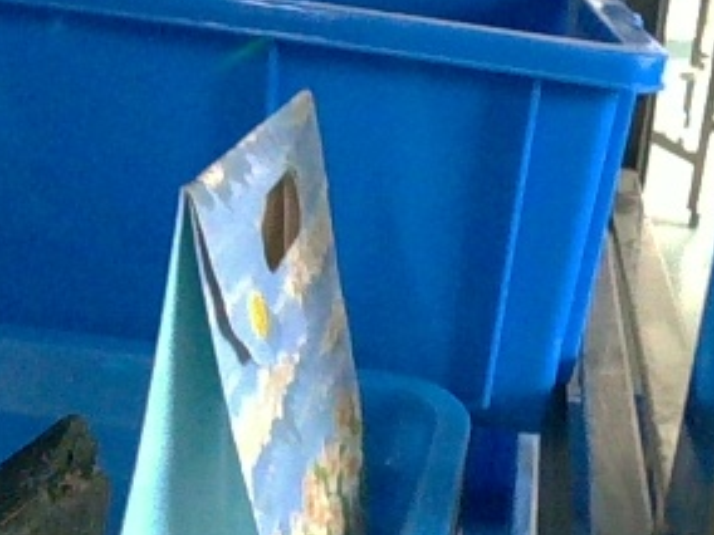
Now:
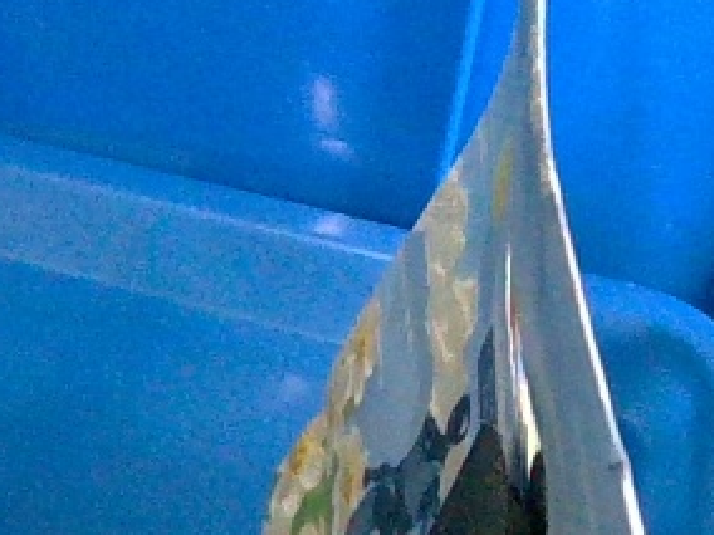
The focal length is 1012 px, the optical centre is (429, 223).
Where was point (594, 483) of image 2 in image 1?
on the gripper
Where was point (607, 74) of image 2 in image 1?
[347, 228]
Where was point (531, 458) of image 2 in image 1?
on the gripper
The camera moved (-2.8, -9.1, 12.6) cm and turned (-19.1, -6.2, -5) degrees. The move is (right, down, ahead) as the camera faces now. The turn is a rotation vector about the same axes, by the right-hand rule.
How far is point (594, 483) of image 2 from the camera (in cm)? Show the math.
Match in image 1: it moves with the camera, so can't triangulate
Estimated depth: about 7.4 cm
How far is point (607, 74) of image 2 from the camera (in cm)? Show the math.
Match in image 1: (347, 228)
Lens distortion: small
Without the rotation = (347, 228) rotated by (19.1, 6.2, 5) degrees = (471, -124)
Parallax in y = -124 - 74 = -198 px
Pixels from centre = -124 - 223 = -347 px
Depth = (focal length * move down - pixels from centre * move ahead) / parallax = (1012 * (-9.1) - (-347) * 12.6) / (-198) = (-9209.2 - (-4372.2)) / (-198) = -4837 / (-198) = 24.4 cm
